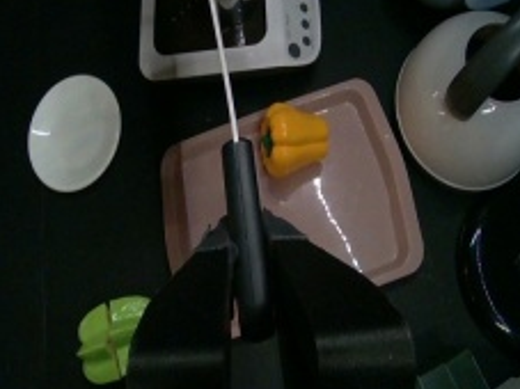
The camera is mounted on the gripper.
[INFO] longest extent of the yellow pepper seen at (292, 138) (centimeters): 6
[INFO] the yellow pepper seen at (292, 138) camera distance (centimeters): 31
